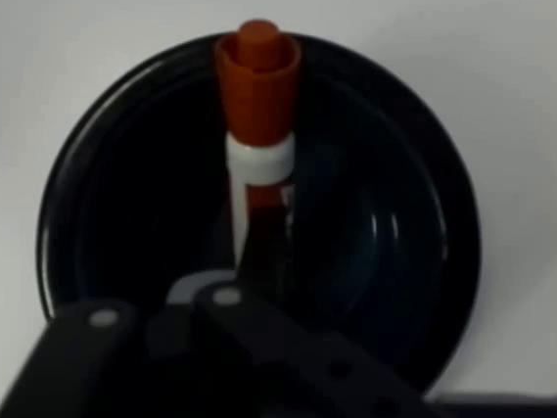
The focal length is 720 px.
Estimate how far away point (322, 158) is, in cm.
23.9
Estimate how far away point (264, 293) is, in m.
0.123
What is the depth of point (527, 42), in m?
0.273
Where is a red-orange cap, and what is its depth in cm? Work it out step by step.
Pixel: (256, 51)
Edges: (257, 20), (257, 145)
Apparent span = 145 - 20 = 125 px
Physical span: about 2.9 cm
Depth = focal length * physical span / apparent span = 720 * 2.9 / 125 = 16.7 cm
